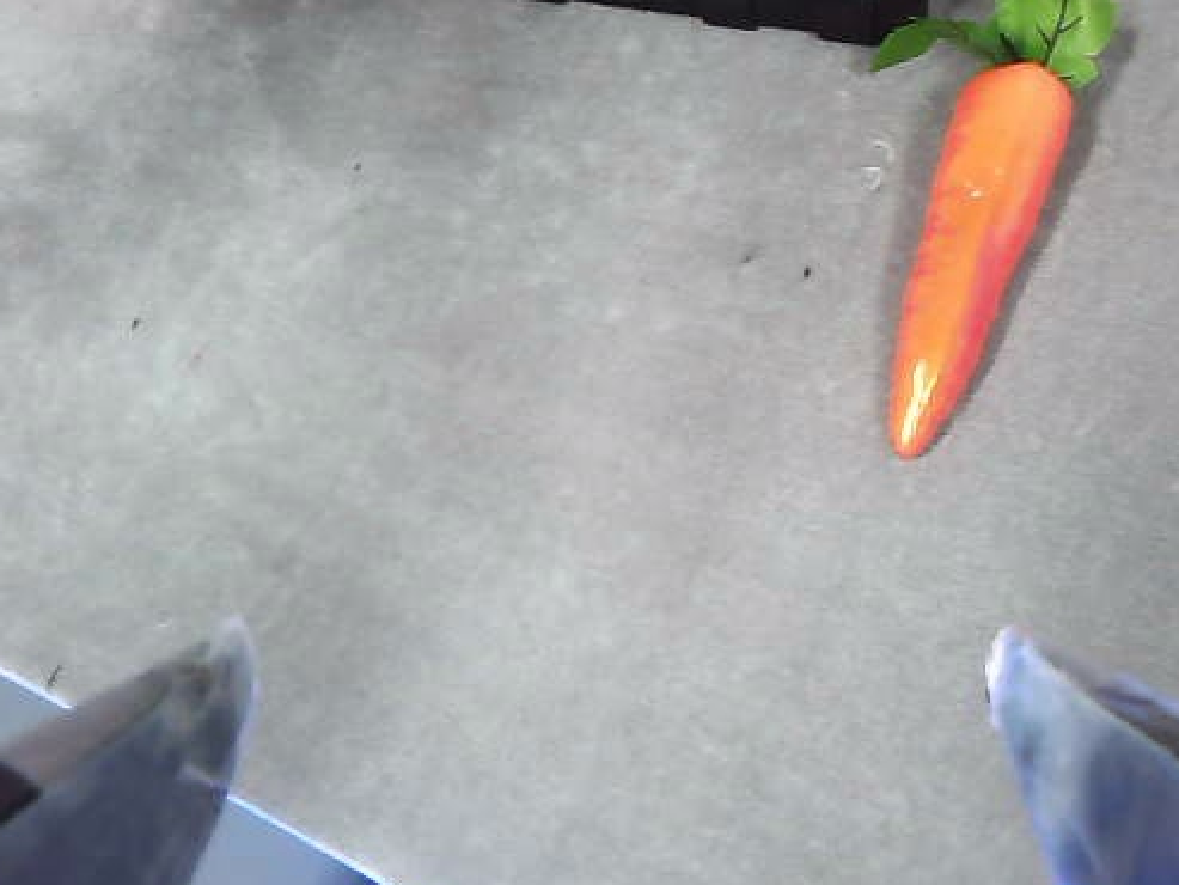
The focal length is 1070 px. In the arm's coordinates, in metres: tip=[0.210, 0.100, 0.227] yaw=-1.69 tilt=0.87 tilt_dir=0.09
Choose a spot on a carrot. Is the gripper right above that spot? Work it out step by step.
Carrot: at (972, 240)
Spot straight below the gripper: (798, 866)
Gap right in the picture ≈ 0.073 m
Gap up in the picture ≈ 0.187 m
Picture right, in the arm's axes = (cos(yaw), sin(yaw)) = (cos(-1.69), sin(-1.69)) = (-0.119, -0.993)
Picture up, in the arm's axes = (-sin(yaw), cos(yaw)) = (0.993, -0.119)
Move = gap right * picture right + gap up * picture up = 0.073 * (-0.119, -0.993) + 0.187 * (0.993, -0.119) = (0.177, -0.095) m
Goal = tip + move = (0.210, 0.100) + (0.177, -0.095) = (0.387, 0.005) m
Length of the move = sqrt(0.177^2 + (-0.095)^2) = 0.201 m
Lined up (within 0.02 m)? 0.201 >= 0.02, so no
